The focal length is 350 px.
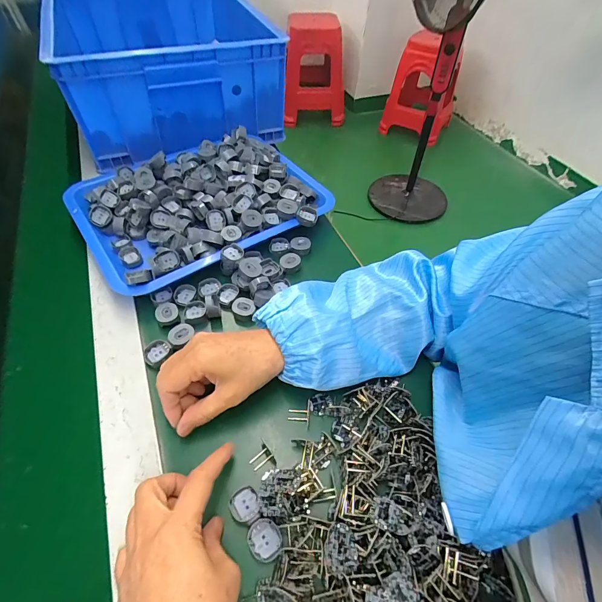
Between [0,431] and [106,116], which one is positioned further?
[106,116]

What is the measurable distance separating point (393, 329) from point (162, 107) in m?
0.503

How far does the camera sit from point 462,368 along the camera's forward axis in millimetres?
304

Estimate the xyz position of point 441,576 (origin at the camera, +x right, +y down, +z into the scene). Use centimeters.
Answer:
(10.4, 20.4, 25.6)

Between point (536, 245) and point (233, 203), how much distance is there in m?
0.356

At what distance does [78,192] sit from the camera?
49.5 cm

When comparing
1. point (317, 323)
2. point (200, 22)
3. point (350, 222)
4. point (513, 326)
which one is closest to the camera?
point (513, 326)

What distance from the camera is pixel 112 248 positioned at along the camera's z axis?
0.463 metres

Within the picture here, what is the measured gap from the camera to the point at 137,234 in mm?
485

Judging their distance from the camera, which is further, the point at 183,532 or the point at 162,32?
the point at 162,32

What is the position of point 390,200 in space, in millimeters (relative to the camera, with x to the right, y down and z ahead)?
(436, -492, 1689)

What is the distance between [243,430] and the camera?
0.348 meters

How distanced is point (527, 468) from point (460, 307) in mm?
148

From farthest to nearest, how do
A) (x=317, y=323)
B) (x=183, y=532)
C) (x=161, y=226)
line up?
1. (x=161, y=226)
2. (x=317, y=323)
3. (x=183, y=532)

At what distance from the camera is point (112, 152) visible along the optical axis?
567 mm

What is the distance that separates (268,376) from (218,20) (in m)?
0.836

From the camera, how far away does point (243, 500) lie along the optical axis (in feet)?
0.967

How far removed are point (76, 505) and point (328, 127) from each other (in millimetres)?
2317

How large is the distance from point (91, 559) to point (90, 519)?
3.6 cm

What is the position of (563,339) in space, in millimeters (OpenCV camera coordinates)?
(177, 26, 233)

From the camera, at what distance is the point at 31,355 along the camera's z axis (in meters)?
0.391

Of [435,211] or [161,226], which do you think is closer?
[161,226]

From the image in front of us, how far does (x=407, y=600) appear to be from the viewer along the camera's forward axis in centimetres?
24.0
